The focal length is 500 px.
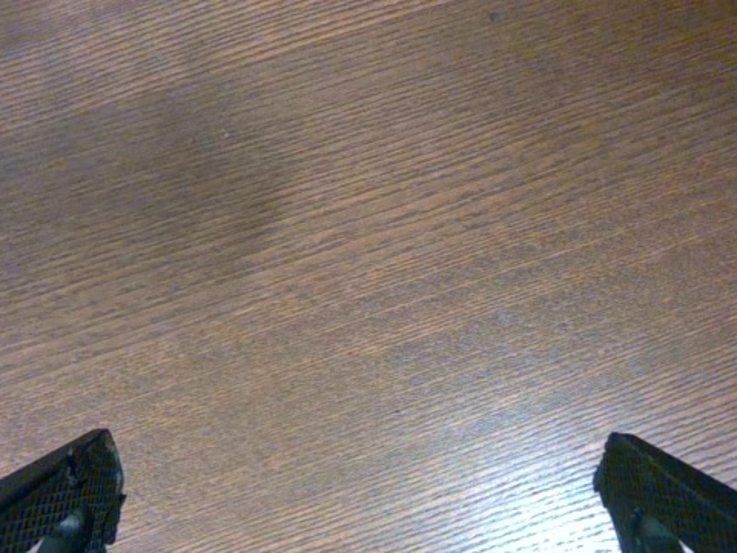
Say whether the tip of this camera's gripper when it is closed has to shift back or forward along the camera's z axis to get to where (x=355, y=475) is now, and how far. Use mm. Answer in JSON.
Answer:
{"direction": "forward", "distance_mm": 117}

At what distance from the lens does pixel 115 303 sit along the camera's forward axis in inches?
8.23

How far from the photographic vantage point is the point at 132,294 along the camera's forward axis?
0.689ft

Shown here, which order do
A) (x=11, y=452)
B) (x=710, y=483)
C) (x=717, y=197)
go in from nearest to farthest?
(x=710, y=483)
(x=11, y=452)
(x=717, y=197)

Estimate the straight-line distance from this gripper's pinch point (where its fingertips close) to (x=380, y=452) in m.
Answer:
0.125

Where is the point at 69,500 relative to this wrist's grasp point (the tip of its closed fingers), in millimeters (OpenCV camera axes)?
(-45, 1, -17)

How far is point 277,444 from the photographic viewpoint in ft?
0.689

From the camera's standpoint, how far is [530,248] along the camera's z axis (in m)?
0.226

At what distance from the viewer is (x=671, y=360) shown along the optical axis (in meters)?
0.227

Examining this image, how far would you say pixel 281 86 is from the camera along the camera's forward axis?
223 mm

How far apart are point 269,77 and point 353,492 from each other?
0.610ft

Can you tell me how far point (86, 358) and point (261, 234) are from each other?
90 millimetres

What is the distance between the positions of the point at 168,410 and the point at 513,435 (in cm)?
14.9

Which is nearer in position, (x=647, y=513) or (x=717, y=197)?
(x=647, y=513)

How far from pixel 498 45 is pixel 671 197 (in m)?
0.108

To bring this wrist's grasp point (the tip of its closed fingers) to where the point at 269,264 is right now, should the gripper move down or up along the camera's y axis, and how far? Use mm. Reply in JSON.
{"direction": "up", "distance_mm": 40}

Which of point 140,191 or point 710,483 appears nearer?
point 710,483

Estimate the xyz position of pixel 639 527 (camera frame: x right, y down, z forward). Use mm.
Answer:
(45, 42, 83)

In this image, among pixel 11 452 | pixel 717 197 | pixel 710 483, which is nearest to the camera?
pixel 710 483

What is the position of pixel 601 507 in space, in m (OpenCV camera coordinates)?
(0.101, 0.101, 0.219)

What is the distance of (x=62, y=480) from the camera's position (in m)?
0.076

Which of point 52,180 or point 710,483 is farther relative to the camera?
point 52,180

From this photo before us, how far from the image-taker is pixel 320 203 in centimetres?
22.0

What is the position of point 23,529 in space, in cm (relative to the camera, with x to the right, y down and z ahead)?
(-4.8, 3.5, 6.8)

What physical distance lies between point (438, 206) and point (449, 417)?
0.093 meters

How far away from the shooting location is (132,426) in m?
0.206

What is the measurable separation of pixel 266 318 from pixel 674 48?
0.763ft
